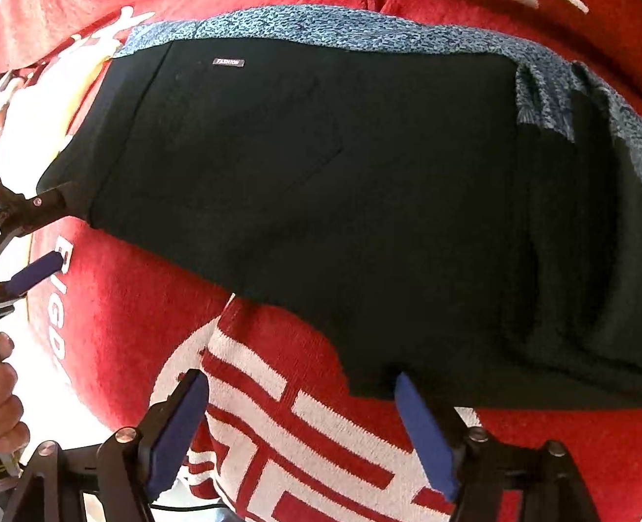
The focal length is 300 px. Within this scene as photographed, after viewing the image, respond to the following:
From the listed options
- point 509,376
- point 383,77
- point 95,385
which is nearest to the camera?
point 509,376

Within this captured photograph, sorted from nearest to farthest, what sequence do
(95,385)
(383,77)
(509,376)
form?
(509,376), (383,77), (95,385)

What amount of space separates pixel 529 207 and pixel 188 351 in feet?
0.696

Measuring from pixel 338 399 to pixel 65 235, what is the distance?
0.265 meters

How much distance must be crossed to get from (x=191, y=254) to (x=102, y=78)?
10.54 inches

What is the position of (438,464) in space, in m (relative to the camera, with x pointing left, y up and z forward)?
(-0.036, -0.058, 0.069)

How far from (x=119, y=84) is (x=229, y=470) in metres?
0.315

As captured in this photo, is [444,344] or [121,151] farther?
[121,151]

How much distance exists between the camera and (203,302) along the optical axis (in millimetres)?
180

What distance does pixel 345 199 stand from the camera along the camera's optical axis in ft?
0.476

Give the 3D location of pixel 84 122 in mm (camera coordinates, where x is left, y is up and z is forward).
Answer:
(209, 134, 190)

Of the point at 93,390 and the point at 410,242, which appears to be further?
the point at 93,390

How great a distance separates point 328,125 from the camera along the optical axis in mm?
153

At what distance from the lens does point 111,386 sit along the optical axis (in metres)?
0.190

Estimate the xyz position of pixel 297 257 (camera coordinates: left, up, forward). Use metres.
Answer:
(0.011, 0.002, 0.147)

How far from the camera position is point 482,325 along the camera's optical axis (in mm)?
118

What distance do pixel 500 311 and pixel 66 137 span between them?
39.5cm

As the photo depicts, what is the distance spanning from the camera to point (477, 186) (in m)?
0.128

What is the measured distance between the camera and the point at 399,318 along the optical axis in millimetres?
133

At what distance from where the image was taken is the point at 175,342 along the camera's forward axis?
7.08 inches

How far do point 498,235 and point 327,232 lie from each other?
8.2 centimetres

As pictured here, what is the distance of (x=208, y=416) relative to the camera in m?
0.174

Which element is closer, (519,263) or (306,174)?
(519,263)
